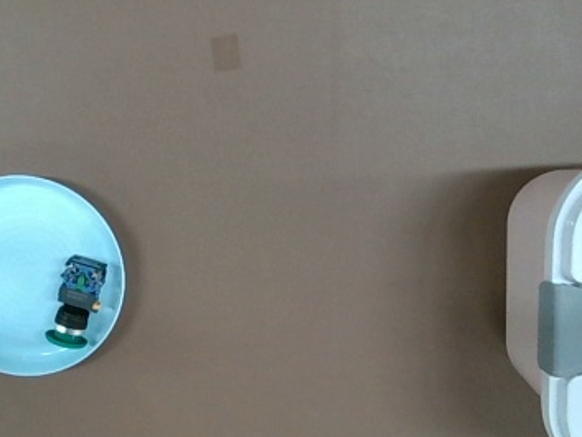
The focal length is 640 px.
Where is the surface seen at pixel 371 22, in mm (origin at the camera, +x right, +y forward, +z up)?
(67, 561, 168)

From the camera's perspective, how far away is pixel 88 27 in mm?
538

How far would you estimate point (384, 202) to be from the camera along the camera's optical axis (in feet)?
1.914

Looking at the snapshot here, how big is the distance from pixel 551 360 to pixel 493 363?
16.5cm

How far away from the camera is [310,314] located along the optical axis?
1.941 feet

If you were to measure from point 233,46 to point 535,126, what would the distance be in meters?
0.272

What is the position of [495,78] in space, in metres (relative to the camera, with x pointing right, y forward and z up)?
(0.174, 0.577, 0.121)

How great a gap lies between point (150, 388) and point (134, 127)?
24.3 centimetres

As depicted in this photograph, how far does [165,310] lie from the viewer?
579 mm

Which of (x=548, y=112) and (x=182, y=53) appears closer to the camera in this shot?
(x=182, y=53)

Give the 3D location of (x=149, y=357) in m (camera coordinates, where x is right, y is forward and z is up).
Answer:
(-0.133, 0.584, -0.129)

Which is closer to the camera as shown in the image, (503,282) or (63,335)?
(63,335)

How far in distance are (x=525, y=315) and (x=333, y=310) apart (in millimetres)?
161

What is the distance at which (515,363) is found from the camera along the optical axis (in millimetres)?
594

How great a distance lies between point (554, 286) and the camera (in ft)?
1.466

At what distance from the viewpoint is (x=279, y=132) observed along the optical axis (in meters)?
0.566

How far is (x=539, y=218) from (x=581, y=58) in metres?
0.185

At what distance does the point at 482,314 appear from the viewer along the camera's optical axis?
60.6 cm

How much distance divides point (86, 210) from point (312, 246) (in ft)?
0.672

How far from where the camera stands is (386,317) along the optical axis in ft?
1.963

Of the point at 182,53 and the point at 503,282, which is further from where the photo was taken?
the point at 503,282
